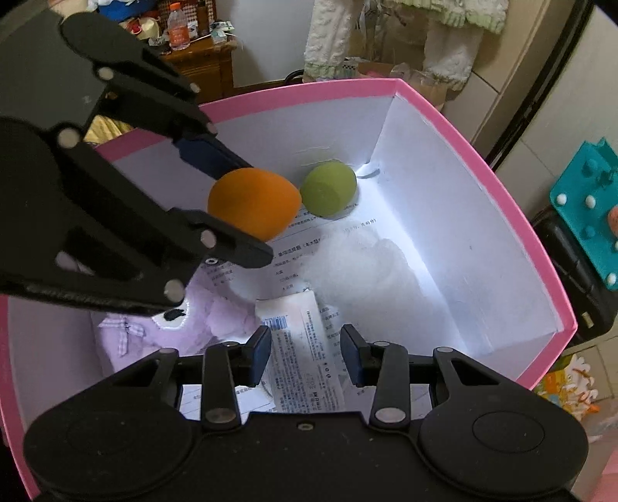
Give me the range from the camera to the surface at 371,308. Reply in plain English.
Depth: 21.3 centimetres.
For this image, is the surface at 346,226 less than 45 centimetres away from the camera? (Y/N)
Y
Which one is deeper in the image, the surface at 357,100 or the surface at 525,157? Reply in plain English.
the surface at 525,157
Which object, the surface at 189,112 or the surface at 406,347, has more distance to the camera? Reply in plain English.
The surface at 406,347, I'd say.
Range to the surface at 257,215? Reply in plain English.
Estimated at 13.2 centimetres.
